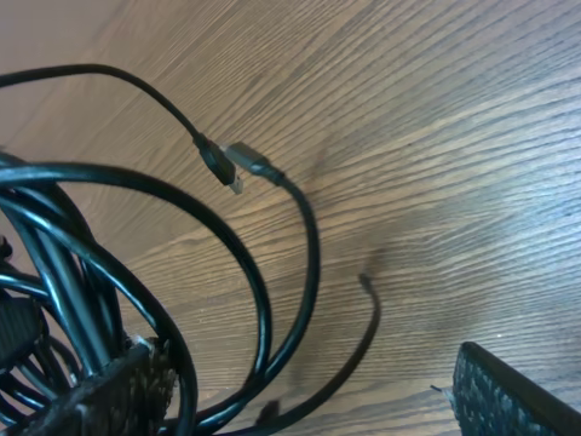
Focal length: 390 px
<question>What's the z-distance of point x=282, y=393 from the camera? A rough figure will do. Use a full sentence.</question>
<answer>The depth of point x=282, y=393 is 33 centimetres.</answer>
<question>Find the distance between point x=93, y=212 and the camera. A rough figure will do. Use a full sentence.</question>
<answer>The estimated depth of point x=93, y=212 from the camera is 60 centimetres.</answer>
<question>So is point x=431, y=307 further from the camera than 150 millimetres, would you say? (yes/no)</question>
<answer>Yes.</answer>
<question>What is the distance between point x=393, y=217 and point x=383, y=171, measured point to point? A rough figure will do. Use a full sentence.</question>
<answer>The estimated distance from point x=383, y=171 to point x=393, y=217 is 4 centimetres.</answer>
